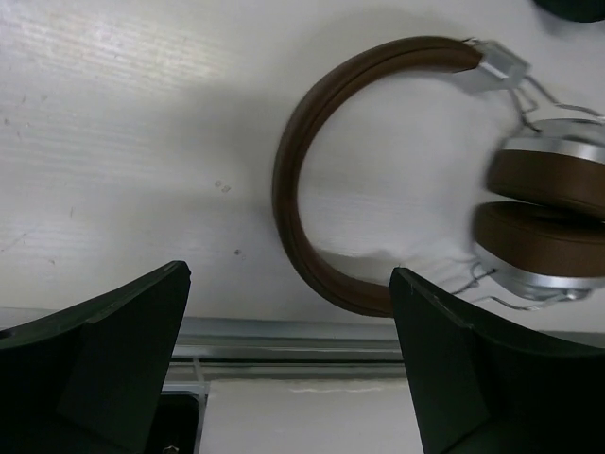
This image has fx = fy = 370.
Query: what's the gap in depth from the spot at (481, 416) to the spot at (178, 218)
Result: 5.2 inches
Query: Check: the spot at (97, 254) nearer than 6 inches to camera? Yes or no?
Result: No
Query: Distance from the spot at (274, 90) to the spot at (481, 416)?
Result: 6.8 inches
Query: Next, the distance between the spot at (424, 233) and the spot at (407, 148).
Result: 2.3 inches
